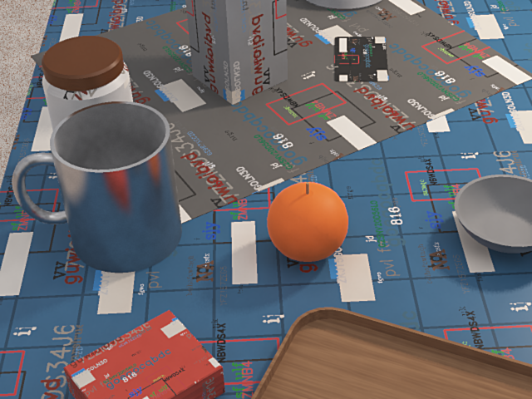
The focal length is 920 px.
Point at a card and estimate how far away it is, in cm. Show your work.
Position in the image: (361, 59)
Edge pixels: (334, 59), (386, 59)
Size in the image = 386 - 334 = 52 px
Actual size ≈ 5.4 cm
Distance from the camera = focal length · actual size / size in the image = 920 · 5.4 / 52 = 95.5 cm
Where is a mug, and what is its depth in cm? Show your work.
Position in the image: (111, 201)
Edge pixels: (85, 107), (105, 271)
Size in the image = √((105 - 85)² + (271 - 107)²) = 165 px
Actual size ≈ 13.0 cm
Distance from the camera = focal length · actual size / size in the image = 920 · 13.0 / 165 = 72.5 cm
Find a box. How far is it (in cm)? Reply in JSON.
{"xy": [148, 366], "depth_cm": 61.9}
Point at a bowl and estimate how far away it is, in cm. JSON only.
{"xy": [497, 212], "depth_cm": 76.2}
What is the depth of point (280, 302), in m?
0.697
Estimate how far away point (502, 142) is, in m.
0.840
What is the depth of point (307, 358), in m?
0.651
